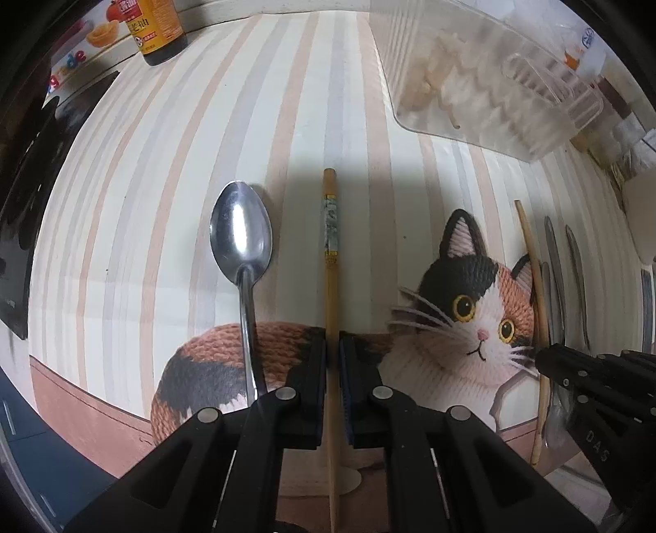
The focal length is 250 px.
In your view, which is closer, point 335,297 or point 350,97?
point 335,297

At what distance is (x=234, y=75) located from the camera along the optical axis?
160 millimetres

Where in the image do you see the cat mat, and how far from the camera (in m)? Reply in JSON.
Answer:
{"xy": [471, 328], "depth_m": 0.129}

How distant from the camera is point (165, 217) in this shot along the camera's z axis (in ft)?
0.446

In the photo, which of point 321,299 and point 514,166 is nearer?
point 321,299

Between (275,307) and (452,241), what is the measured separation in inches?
4.33

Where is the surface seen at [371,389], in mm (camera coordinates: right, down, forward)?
(15, 38, 80)

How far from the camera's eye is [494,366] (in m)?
0.124

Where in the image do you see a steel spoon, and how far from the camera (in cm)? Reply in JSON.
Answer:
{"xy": [242, 242], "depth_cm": 12.8}

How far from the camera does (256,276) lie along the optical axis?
13.0cm

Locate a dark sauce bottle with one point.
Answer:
(158, 29)

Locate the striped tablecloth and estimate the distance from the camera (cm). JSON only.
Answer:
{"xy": [163, 184], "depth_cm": 14.0}

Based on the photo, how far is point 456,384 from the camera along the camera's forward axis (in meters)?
0.122

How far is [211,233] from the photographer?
12.9 cm

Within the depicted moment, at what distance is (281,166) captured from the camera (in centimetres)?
14.4

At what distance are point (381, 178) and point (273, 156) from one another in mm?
70

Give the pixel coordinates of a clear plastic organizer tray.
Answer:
[484,82]

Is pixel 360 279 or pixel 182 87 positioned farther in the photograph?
pixel 182 87

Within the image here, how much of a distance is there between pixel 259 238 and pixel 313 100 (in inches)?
4.66

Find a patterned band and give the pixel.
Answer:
(331, 229)

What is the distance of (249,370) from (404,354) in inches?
3.24

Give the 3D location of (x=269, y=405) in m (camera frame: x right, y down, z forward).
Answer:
(-0.018, 0.039, 0.068)

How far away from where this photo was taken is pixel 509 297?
13.3cm
